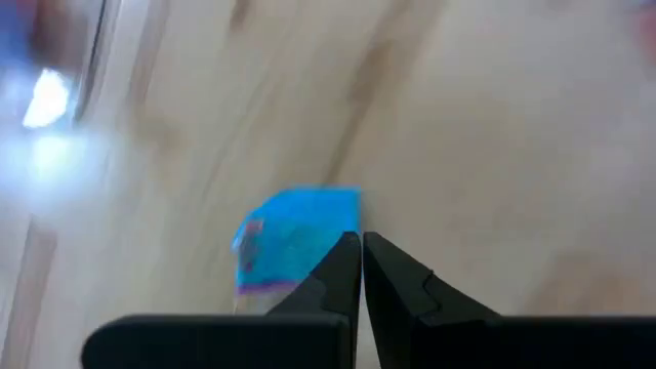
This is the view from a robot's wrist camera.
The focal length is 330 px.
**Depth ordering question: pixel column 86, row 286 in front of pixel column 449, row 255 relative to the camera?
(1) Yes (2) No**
(2)

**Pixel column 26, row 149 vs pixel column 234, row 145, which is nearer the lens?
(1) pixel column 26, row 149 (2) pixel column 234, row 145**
(2)

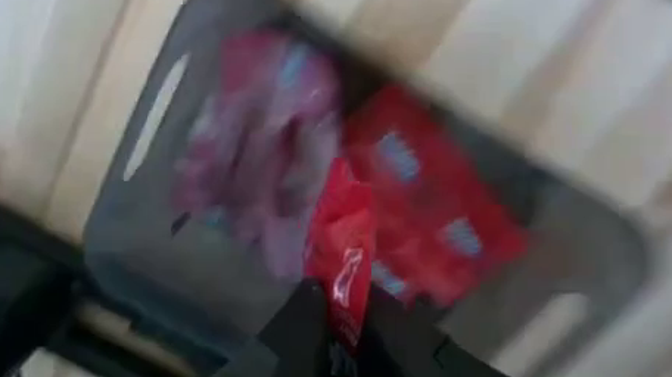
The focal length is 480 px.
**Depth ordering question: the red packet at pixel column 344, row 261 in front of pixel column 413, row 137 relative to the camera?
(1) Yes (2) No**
(1)

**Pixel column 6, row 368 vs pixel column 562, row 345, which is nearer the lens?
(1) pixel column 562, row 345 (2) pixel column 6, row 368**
(2)

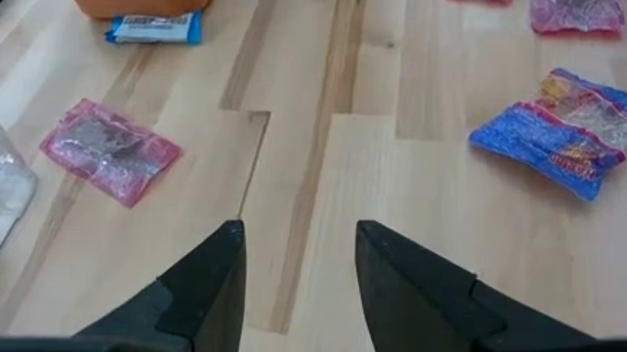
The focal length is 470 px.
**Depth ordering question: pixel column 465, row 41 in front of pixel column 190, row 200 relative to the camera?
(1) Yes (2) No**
(2)

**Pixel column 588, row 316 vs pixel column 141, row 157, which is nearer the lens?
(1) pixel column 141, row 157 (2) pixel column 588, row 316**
(2)

